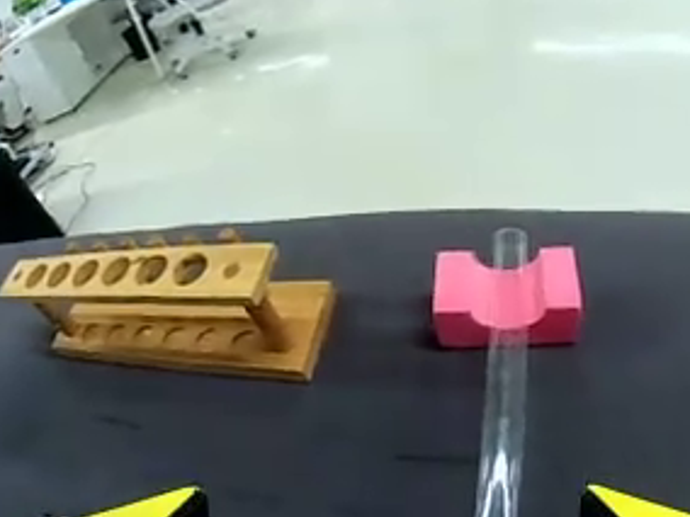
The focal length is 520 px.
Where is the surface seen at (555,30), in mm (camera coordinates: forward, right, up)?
(2221, 995, 1166)

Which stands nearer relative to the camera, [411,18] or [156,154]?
[156,154]

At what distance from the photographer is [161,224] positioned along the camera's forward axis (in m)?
1.878

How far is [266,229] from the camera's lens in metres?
0.410

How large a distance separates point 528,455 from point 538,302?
82 mm

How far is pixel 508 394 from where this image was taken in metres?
0.246

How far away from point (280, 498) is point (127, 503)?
0.107 m

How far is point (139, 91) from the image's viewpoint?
3.032 meters

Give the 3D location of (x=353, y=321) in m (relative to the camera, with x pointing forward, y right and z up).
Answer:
(0.323, 0.005, -0.040)

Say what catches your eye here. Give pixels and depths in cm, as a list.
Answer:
- pink block (506, 299): 27.3 cm
- test tube (496, 418): 24.1 cm

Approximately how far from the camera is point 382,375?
11.43 inches

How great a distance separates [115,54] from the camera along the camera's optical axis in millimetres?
3614

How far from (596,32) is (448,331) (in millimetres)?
2478

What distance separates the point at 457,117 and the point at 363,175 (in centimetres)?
44.8

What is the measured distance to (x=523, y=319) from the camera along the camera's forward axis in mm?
266

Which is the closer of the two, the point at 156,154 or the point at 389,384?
the point at 389,384

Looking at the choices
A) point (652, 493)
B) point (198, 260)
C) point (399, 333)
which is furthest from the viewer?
point (399, 333)

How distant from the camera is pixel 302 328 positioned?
0.314 meters
